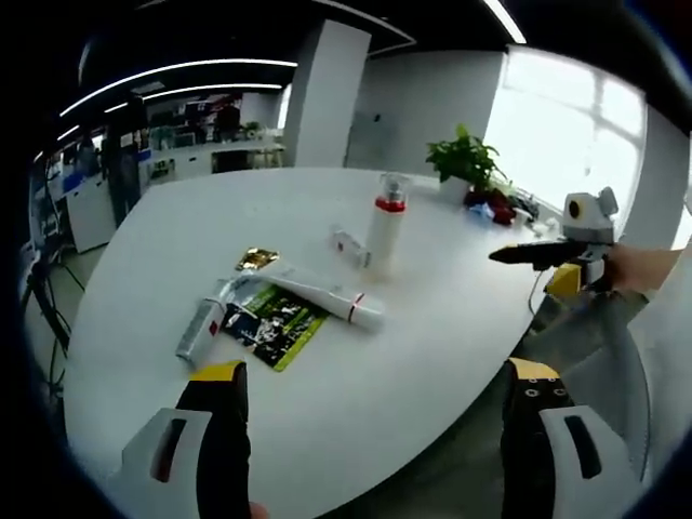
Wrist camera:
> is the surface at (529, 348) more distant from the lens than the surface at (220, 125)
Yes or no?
No
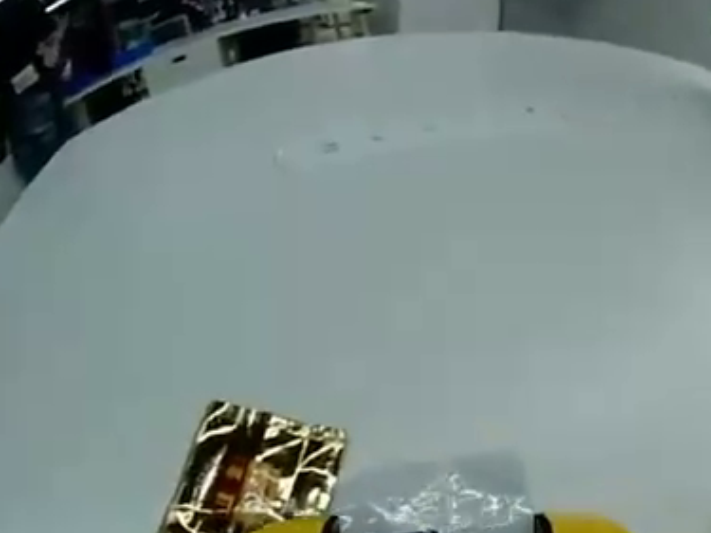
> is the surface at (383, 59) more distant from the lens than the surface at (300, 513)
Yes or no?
Yes
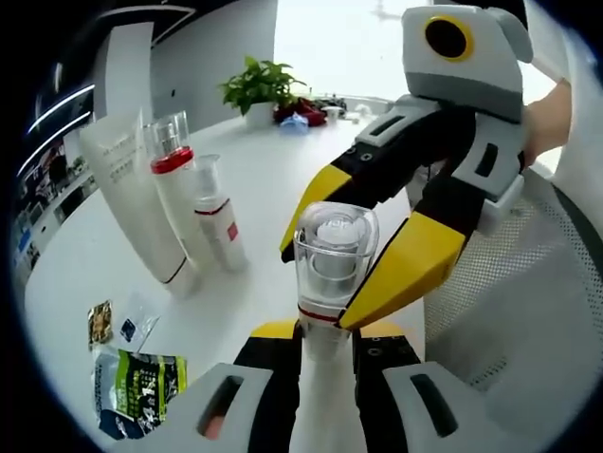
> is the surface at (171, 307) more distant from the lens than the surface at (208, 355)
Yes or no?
Yes
